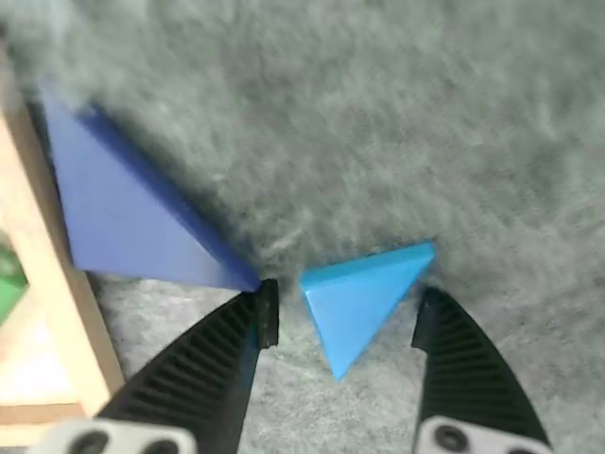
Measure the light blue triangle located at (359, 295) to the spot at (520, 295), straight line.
They're about 4.5 centimetres apart.
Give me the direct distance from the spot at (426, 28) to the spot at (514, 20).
Roughly 1.9 centimetres in a straight line.
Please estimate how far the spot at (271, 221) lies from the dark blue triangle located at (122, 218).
That's roughly 3.8 centimetres.
